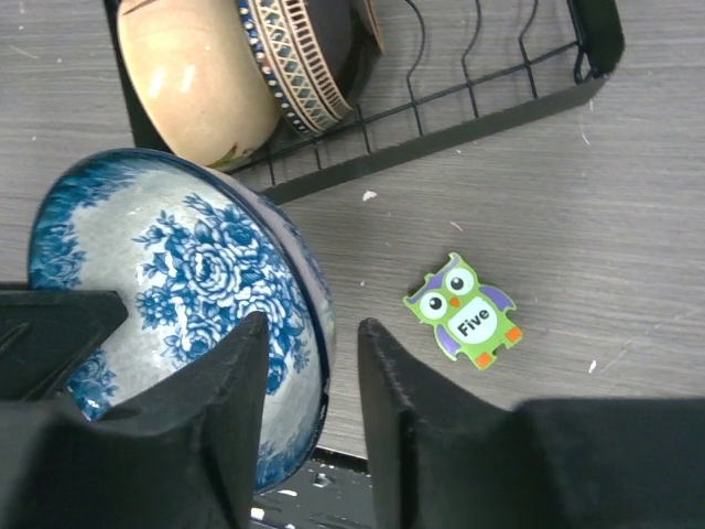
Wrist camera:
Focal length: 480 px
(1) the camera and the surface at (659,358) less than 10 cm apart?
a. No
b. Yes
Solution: a.
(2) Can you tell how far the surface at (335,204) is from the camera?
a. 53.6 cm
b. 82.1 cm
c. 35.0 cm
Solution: c.
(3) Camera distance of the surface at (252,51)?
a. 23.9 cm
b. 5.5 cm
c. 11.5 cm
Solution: a.
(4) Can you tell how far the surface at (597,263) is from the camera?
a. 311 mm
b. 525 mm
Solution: a.
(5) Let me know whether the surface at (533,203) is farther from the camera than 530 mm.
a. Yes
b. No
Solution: b.
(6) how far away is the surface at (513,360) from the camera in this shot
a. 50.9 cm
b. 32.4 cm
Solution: b.
